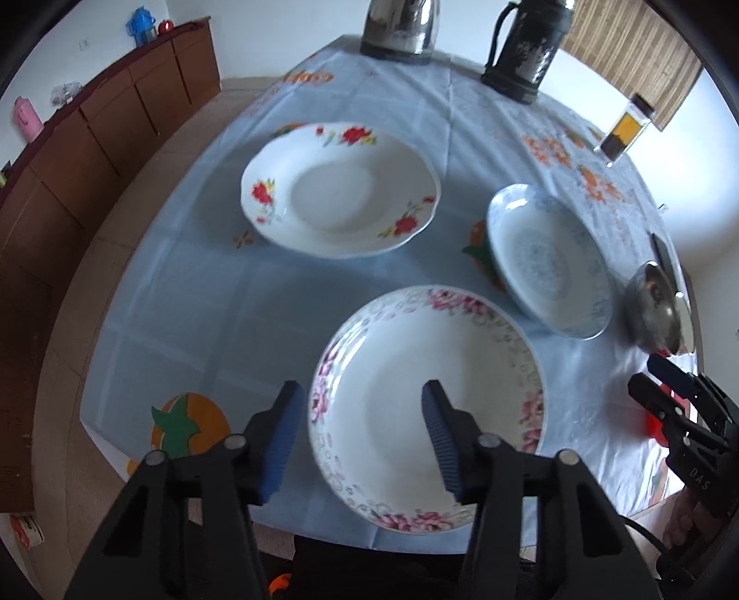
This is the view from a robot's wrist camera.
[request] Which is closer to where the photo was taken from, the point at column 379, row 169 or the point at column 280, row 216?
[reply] the point at column 280, row 216
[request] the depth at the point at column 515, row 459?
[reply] 6.4cm
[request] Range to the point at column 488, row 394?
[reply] 20.1cm
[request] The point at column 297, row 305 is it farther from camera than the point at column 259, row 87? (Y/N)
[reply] N
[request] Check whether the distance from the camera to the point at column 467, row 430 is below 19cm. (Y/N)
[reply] Y
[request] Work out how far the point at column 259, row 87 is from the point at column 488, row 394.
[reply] 250.6cm
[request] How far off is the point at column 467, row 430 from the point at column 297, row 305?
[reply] 16.4cm
